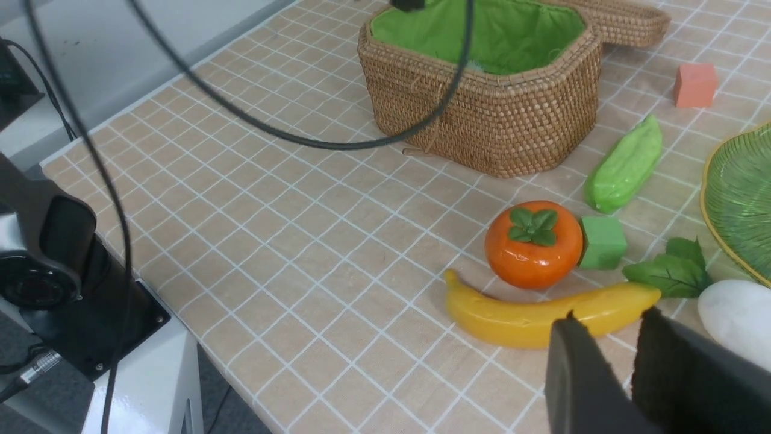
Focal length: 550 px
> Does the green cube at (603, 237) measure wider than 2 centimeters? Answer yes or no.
Yes
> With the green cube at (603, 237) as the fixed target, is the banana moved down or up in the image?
Up
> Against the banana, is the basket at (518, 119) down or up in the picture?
Up
